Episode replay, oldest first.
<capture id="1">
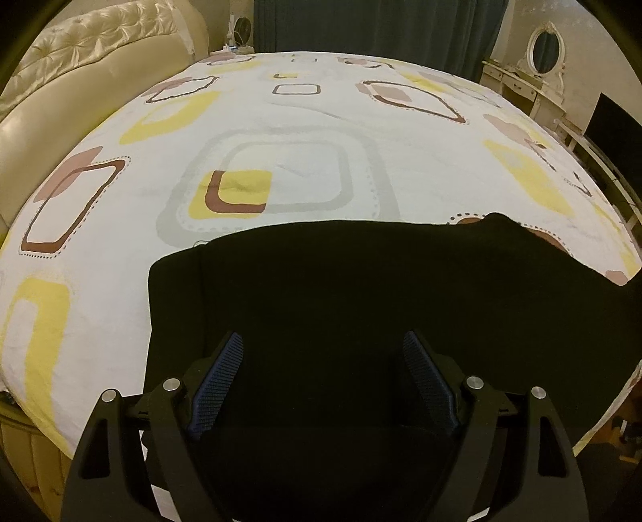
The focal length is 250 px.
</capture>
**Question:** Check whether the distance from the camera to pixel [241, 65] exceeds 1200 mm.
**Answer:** nope

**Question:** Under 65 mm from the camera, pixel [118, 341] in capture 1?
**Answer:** nope

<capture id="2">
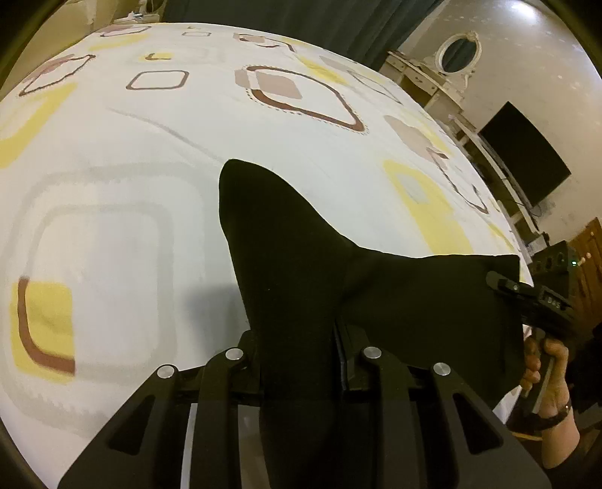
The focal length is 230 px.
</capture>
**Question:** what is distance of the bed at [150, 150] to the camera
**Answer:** The bed at [150, 150] has a depth from the camera of 182 mm.

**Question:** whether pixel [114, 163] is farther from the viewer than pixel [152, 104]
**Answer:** nope

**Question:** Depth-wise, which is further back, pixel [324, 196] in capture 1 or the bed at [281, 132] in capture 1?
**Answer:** Of pixel [324, 196] in capture 1 and the bed at [281, 132] in capture 1, the camera is farther from the bed at [281, 132] in capture 1.

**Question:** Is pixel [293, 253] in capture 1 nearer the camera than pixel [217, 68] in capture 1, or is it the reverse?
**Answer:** Between pixel [293, 253] in capture 1 and pixel [217, 68] in capture 1, the lens is nearest to pixel [293, 253] in capture 1.

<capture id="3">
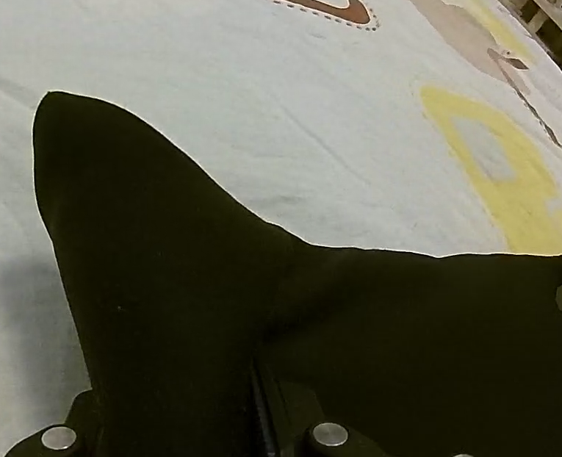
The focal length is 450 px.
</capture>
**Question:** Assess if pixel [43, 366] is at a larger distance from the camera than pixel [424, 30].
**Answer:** nope

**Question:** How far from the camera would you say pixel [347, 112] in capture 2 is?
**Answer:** Pixel [347, 112] in capture 2 appears at a camera distance of 415 mm.

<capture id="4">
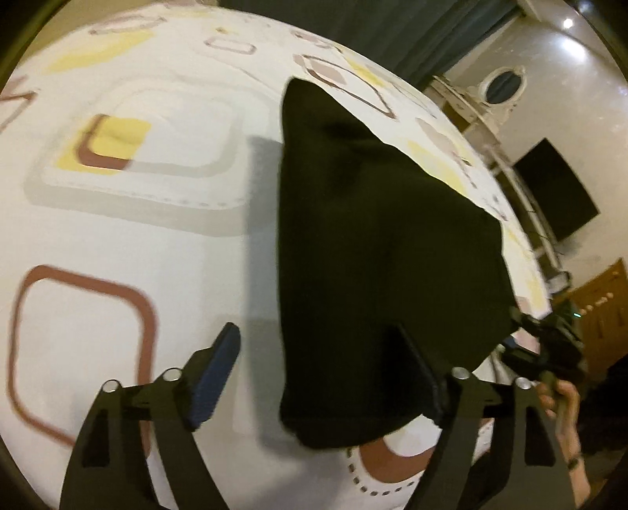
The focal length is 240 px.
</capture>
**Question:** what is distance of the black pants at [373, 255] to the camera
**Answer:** The black pants at [373, 255] sits 138 mm from the camera.

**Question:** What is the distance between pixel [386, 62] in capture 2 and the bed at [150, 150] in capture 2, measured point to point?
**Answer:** The segment joining pixel [386, 62] in capture 2 and the bed at [150, 150] in capture 2 has a length of 3189 mm.

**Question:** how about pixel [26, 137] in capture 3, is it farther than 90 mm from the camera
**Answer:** yep

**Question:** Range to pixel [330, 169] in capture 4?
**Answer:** Pixel [330, 169] in capture 4 appears at a camera distance of 156 mm.

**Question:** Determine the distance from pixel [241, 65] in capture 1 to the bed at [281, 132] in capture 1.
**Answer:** The straight-line distance between pixel [241, 65] in capture 1 and the bed at [281, 132] in capture 1 is 786 mm.

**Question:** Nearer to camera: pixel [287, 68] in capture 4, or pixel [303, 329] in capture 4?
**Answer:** Between pixel [287, 68] in capture 4 and pixel [303, 329] in capture 4, the one closer to the camera is pixel [303, 329] in capture 4.

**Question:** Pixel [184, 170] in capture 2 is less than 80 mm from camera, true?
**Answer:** nope

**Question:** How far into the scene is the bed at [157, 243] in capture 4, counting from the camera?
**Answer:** The depth of the bed at [157, 243] in capture 4 is 118 mm.

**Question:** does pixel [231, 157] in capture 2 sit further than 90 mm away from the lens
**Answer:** yep

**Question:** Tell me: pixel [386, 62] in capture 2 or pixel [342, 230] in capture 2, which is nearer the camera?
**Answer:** When pixel [386, 62] in capture 2 and pixel [342, 230] in capture 2 are compared by distance to the camera, the closer is pixel [342, 230] in capture 2.

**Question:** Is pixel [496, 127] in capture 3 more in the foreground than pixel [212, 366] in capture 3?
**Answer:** nope

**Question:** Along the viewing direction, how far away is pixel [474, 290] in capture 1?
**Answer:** Pixel [474, 290] in capture 1 sits 171 mm from the camera.

